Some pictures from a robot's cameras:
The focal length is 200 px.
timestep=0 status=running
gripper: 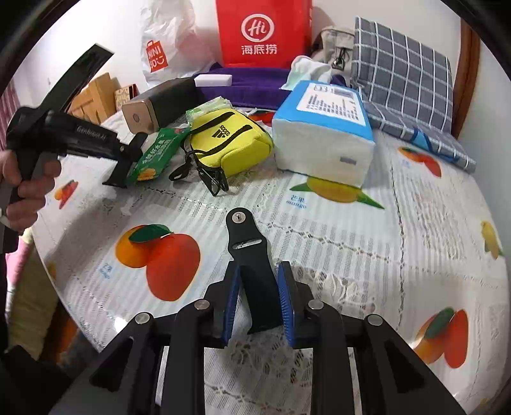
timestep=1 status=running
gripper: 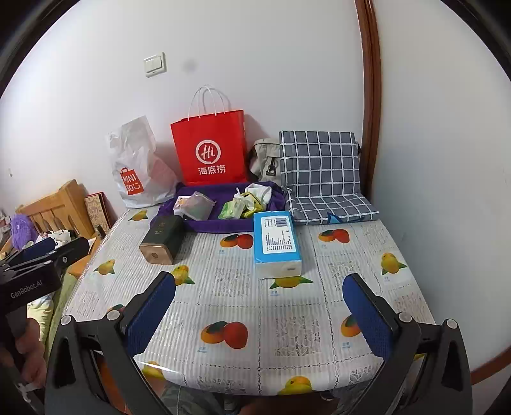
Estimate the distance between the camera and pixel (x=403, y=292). 31.2 centimeters
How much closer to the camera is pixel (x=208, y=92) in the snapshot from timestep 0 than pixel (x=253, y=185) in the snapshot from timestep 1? 32.6 centimeters
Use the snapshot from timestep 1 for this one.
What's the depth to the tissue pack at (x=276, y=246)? 38.5 centimeters
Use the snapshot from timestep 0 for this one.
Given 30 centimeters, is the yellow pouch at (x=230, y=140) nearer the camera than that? yes
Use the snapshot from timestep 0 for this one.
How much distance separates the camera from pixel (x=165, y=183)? 18.3 centimeters
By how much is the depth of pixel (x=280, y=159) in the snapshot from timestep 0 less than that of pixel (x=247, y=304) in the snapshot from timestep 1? 16.6 centimeters
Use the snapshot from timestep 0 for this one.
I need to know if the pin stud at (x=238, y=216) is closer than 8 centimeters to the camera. no
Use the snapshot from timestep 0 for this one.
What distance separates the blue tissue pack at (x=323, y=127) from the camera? 13.8 centimeters
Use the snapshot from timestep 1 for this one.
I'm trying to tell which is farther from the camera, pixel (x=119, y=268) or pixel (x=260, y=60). pixel (x=260, y=60)
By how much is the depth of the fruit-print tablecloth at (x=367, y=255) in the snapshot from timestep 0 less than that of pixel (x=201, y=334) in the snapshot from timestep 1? 16.7 centimeters
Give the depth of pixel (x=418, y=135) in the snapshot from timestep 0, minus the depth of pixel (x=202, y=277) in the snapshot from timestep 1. -18.8 centimeters
